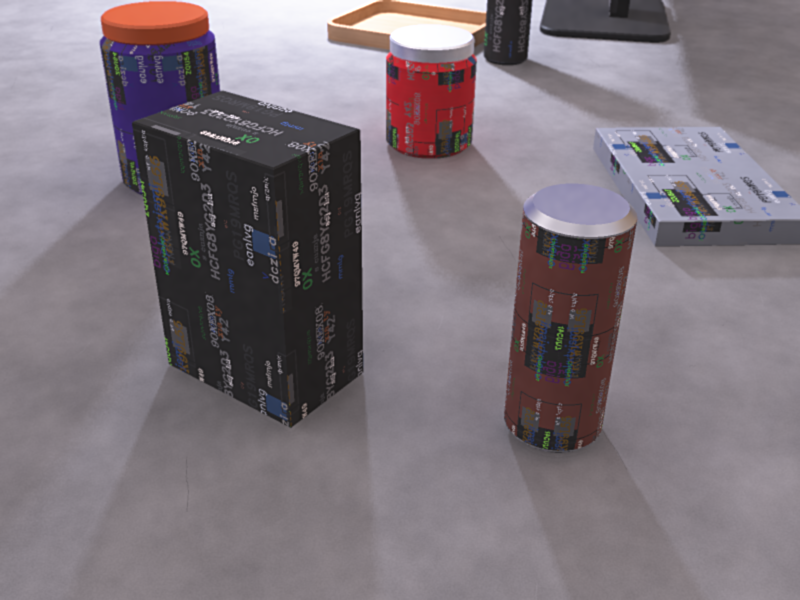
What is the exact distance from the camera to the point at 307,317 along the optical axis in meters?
0.46

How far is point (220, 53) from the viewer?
1079 mm

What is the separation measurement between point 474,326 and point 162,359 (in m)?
0.20

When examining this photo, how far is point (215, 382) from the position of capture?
0.51 metres

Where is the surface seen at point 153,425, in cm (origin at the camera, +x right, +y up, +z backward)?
(-13.4, -6.8, -48.2)

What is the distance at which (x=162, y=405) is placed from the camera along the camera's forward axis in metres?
0.50

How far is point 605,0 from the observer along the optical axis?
4.252ft

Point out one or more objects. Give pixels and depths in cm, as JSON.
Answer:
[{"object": "jar", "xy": [430, 91], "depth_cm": 76.6}, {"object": "can", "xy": [567, 314], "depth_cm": 41.7}]

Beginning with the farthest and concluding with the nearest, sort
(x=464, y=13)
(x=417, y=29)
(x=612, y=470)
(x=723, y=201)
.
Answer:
(x=464, y=13), (x=417, y=29), (x=723, y=201), (x=612, y=470)

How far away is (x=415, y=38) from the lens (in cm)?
77.3

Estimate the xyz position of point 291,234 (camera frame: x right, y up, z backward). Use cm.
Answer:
(-5.2, 3.2, -42.7)

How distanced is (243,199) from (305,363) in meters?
0.10

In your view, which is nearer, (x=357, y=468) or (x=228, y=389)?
(x=357, y=468)

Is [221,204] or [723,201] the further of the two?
[723,201]

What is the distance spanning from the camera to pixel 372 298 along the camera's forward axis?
1.958ft

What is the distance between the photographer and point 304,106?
3.019 ft

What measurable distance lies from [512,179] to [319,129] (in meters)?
0.35

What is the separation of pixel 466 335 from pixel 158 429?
19.7 cm
